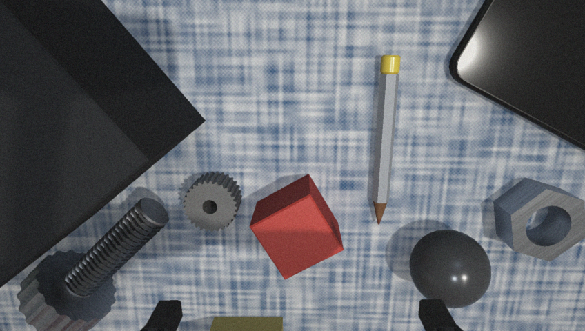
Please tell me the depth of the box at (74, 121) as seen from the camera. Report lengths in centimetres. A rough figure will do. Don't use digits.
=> thirteen centimetres
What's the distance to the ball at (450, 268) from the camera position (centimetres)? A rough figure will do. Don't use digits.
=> twenty centimetres
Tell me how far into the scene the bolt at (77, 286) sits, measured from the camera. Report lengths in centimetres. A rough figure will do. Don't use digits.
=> twenty-one centimetres
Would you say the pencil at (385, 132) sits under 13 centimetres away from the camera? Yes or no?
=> no
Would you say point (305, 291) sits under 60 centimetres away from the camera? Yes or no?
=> yes
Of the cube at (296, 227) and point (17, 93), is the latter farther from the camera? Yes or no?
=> no
